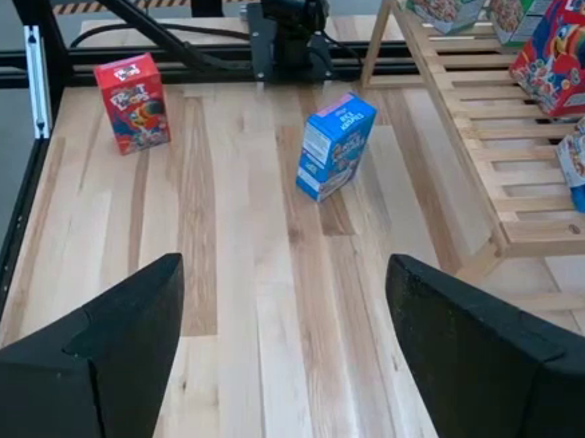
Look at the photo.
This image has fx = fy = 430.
1. Would the red cereal box near 127,77 be narrow enough to fit between fingers spread 3 cm apart?
[A] Yes [B] No
B
2. In the picture, would the blue box near 339,125 be moved right or left to get to the red cereal box near 127,77?
[A] left [B] right
A
